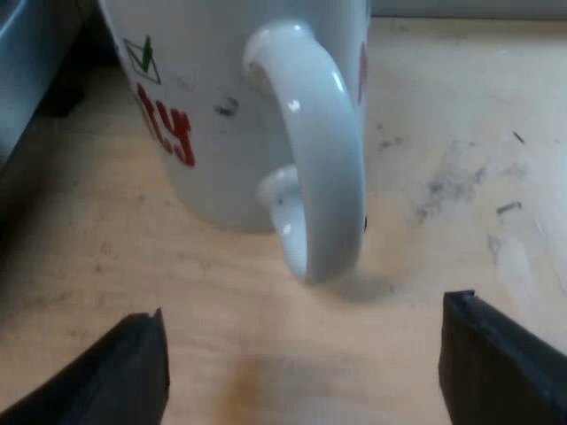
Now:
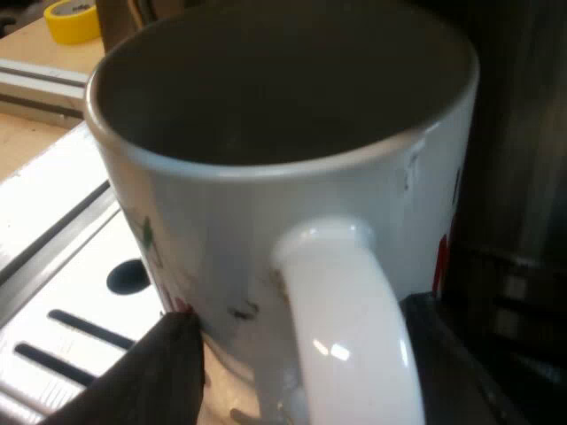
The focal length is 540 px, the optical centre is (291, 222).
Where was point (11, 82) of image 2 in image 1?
out of view
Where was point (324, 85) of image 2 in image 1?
out of view
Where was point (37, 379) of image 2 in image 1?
out of view
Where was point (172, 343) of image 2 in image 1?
on the gripper
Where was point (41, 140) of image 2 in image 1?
out of view
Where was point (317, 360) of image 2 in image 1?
moved
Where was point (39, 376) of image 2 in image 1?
out of view
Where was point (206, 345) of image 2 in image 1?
moved
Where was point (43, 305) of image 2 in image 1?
out of view
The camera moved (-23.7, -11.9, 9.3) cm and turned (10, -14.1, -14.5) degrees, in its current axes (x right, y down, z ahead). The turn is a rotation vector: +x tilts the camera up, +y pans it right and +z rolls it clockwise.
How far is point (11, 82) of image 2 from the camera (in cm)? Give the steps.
Match in image 1: out of view, so can't triangulate
Depth ~ 40.2 cm
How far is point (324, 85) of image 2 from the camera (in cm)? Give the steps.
Match in image 1: out of view, so can't triangulate
Depth ~ 16.6 cm
